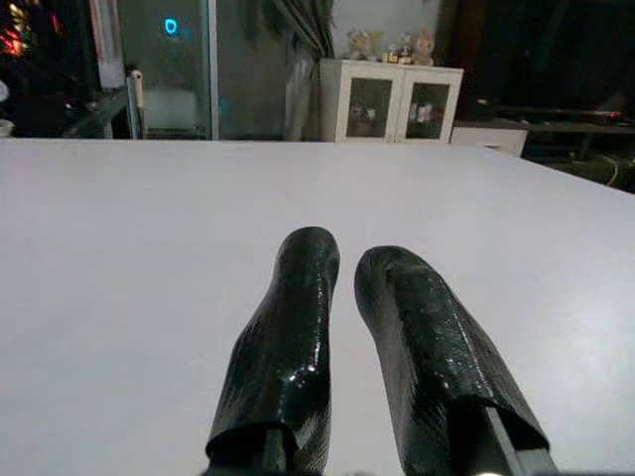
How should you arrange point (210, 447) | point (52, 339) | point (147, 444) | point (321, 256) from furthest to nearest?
1. point (52, 339)
2. point (147, 444)
3. point (321, 256)
4. point (210, 447)

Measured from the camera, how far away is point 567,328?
9.94 inches

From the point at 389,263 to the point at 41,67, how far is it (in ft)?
3.879

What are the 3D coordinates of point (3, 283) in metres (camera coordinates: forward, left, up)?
(0.253, 0.198, -0.031)

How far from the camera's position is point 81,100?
1.053 meters

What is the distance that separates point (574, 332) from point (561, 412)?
79 mm

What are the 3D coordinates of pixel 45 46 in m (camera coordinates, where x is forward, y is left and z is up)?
(1.062, 0.722, 0.496)

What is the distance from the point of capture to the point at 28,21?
3.432 feet

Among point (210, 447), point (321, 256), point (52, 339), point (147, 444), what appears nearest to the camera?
point (210, 447)

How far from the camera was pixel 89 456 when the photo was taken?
0.150 m

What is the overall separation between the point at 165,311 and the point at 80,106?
3.380 ft

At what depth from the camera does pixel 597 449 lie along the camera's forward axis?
170 mm

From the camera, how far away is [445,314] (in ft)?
0.222

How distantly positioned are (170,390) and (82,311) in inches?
3.51

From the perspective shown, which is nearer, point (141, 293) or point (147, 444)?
point (147, 444)

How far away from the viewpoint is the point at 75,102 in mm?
1036

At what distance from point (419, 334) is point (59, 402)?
17.6 centimetres

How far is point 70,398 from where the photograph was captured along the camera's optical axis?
175 millimetres

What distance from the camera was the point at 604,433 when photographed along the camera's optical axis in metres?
0.178

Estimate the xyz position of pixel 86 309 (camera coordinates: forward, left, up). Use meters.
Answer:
(0.234, 0.135, -0.044)

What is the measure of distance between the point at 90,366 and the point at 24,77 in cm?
95.7

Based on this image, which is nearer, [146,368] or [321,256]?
[321,256]

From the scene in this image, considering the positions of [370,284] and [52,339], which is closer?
[370,284]
